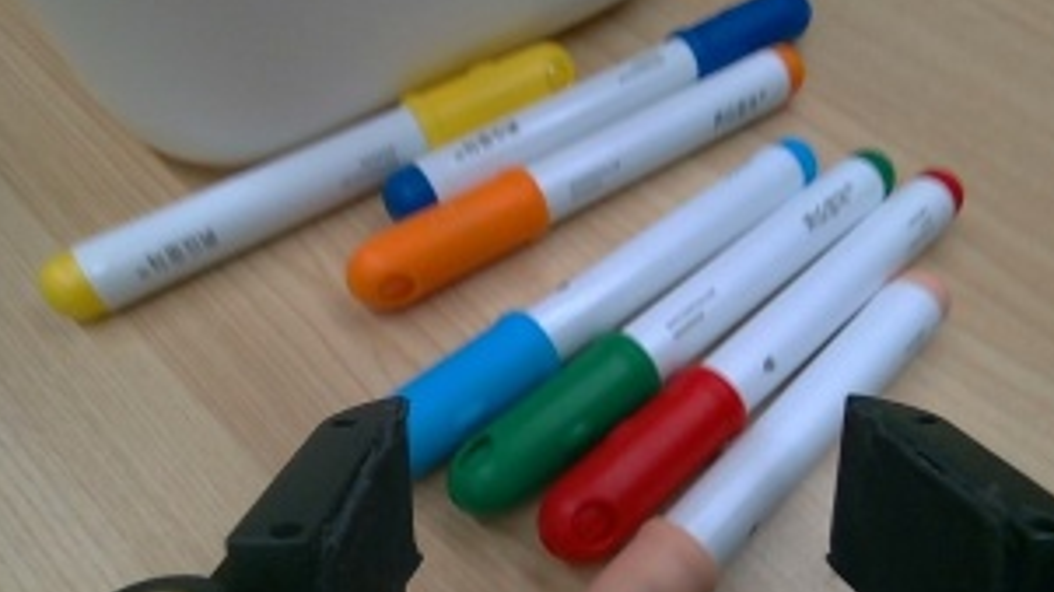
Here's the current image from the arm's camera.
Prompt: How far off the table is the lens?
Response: 14.7cm

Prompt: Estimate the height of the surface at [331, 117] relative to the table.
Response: 1.6cm

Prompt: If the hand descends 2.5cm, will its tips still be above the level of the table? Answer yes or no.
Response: yes

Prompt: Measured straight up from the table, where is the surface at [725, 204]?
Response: 1.5cm

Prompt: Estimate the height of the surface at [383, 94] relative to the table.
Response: 1.7cm

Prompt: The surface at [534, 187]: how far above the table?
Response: 1.5cm

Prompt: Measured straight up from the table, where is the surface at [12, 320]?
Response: 0.0cm

